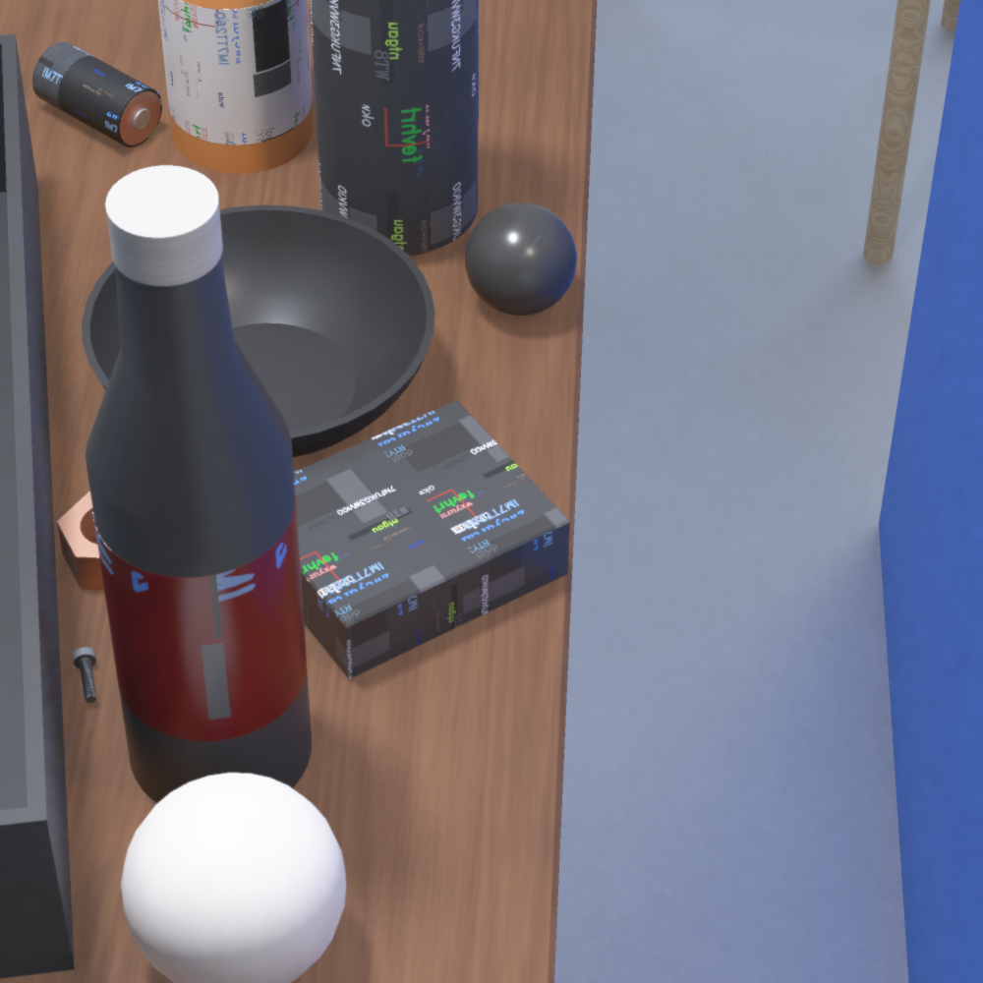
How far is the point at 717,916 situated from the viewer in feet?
6.48

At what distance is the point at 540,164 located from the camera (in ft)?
3.59

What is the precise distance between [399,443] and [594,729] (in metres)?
1.18

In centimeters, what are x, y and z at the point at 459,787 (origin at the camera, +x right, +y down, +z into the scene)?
(-1.0, 9.6, 87.1)

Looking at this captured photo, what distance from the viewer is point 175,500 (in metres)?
0.76

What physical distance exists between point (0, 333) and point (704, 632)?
3.995 feet

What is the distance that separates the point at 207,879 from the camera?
0.77 meters

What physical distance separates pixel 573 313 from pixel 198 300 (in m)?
0.33

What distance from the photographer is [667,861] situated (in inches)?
79.10

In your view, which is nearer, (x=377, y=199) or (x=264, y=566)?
(x=264, y=566)

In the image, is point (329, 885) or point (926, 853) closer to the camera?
point (329, 885)

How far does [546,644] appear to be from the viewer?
91.4 cm

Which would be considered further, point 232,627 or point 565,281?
point 565,281

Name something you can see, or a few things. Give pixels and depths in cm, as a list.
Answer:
- ball (233, 882): 77.0 cm

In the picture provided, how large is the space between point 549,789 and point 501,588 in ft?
0.27

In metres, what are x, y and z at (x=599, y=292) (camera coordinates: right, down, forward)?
(0.098, -0.182, 2.457)

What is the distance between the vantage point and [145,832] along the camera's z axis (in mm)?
789

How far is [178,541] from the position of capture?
768 millimetres
